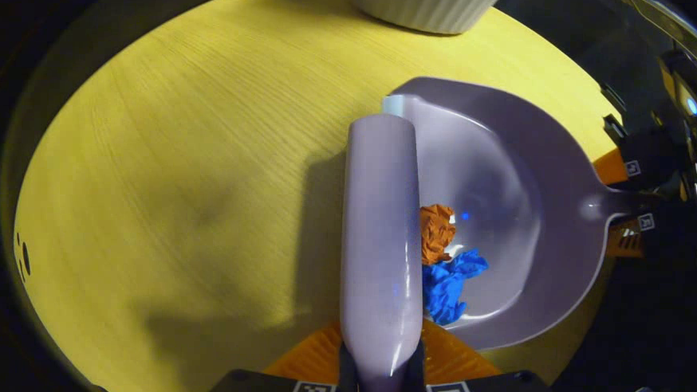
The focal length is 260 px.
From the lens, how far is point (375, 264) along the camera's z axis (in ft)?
0.350

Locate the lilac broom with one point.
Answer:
(379,233)

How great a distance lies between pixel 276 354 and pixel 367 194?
129 mm

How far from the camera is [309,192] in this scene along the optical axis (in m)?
0.160

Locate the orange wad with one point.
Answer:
(436, 231)

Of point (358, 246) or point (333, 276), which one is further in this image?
point (333, 276)

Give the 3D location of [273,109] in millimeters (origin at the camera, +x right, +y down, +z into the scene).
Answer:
(-57, -72, 173)

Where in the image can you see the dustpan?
(522, 209)

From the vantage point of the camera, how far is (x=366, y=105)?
0.179 metres

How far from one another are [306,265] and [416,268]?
0.070 metres

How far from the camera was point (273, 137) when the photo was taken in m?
0.167

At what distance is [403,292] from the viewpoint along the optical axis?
3.97 inches

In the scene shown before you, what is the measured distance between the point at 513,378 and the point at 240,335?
15.3cm

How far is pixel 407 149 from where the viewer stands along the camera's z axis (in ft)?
0.428

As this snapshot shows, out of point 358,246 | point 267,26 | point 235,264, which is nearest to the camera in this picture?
point 358,246

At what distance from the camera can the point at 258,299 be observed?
14.0 cm

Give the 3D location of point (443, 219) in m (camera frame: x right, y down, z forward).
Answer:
(0.055, 0.015, 0.141)

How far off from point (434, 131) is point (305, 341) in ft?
0.553

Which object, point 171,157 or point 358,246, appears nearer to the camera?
point 358,246

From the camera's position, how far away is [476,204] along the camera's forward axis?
159mm
